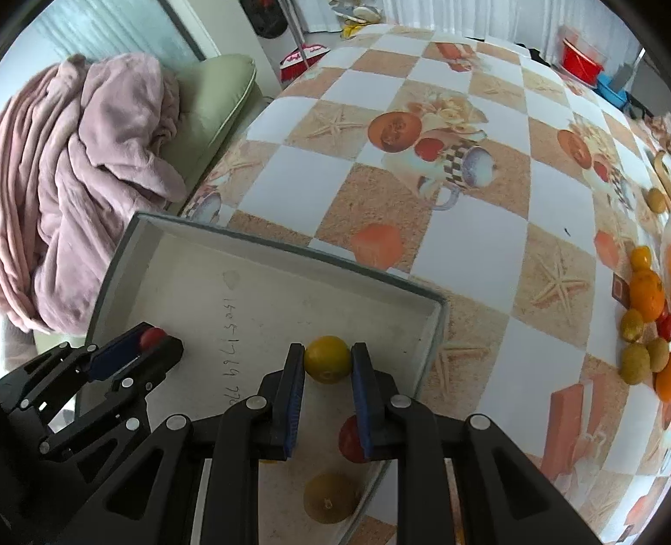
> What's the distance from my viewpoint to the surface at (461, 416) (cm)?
10.8 centimetres.
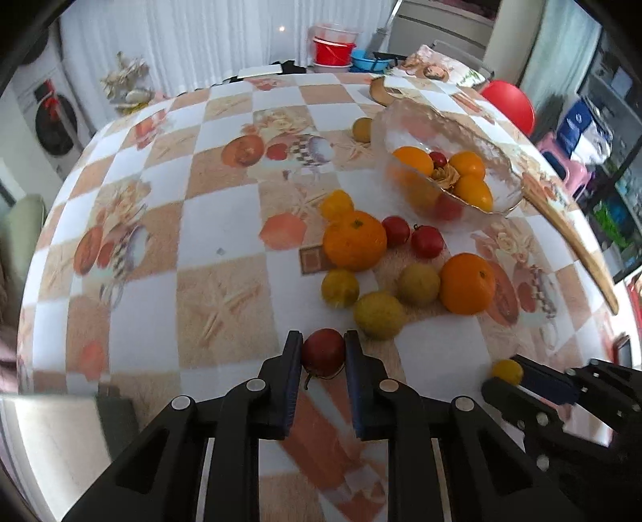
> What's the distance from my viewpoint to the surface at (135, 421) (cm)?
9.9 centimetres.
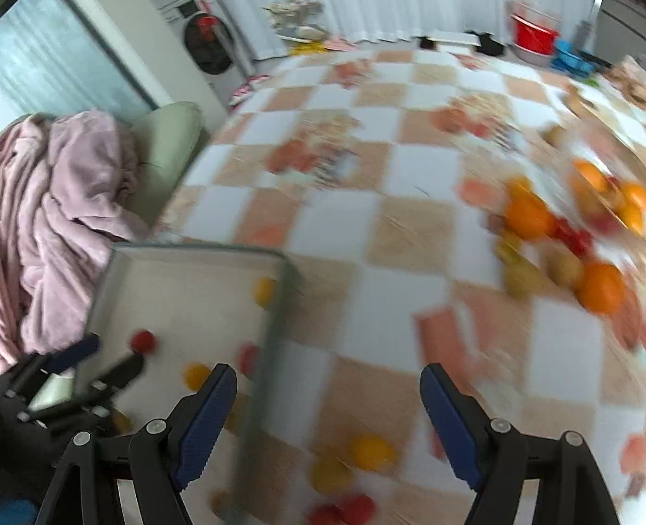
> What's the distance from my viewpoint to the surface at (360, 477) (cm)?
13.2 centimetres.
